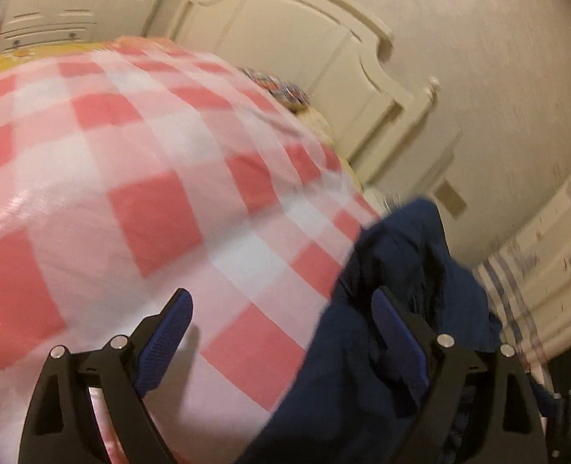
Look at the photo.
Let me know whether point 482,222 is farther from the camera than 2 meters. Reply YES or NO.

NO

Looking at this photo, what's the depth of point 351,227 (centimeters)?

about 32.2 centimeters

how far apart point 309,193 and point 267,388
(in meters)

about 0.239 meters

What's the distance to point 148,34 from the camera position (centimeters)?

about 107.7 centimeters

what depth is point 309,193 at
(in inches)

about 12.4 inches

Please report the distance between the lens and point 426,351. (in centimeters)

about 6.6 centimeters

